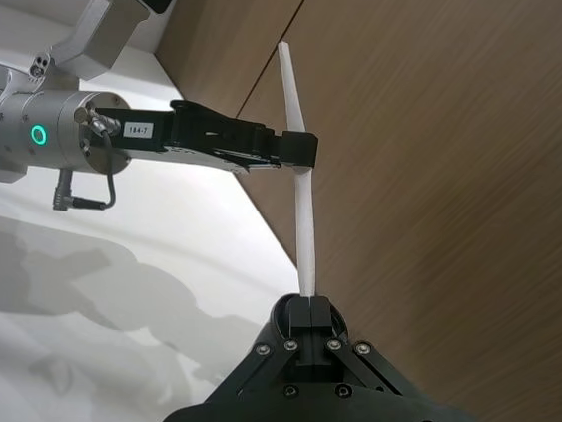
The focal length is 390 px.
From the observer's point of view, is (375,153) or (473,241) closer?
(473,241)

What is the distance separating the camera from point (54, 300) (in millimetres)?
385

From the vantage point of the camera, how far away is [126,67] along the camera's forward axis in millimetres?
832

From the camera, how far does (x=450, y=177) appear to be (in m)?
0.468

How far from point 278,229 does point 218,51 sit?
39.2cm

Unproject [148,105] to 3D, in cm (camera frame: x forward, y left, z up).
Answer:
(76.6, 25.7, 20.5)

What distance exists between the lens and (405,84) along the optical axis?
0.510 meters

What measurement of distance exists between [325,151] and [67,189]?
1.298 feet

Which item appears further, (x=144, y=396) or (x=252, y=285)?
(x=252, y=285)

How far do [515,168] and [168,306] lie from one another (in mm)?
414

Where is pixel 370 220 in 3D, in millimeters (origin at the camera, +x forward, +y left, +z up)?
(545, -125, -14)

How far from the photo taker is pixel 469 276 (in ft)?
1.482

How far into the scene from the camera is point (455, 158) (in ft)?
1.525

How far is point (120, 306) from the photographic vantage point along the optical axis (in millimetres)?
416

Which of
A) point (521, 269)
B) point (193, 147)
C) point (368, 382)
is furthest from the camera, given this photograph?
point (521, 269)

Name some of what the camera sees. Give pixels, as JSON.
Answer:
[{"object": "straw", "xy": [301, 219]}]

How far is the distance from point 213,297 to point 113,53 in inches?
11.95

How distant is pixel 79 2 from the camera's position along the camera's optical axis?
813 millimetres
